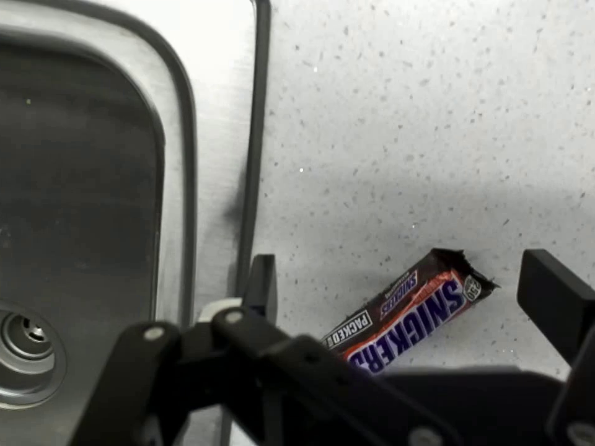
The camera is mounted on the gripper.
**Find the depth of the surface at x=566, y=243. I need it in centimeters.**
Approx. 23.6 cm.

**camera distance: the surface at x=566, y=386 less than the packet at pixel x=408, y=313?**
Yes.

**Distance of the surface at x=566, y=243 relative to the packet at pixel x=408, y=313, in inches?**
Approx. 3.7 in.

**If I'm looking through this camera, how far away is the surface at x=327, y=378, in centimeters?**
Approx. 8.5 cm.

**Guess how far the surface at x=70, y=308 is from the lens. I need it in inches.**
Approx. 16.2 in.

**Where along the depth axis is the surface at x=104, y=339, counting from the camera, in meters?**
Approx. 0.420 m.

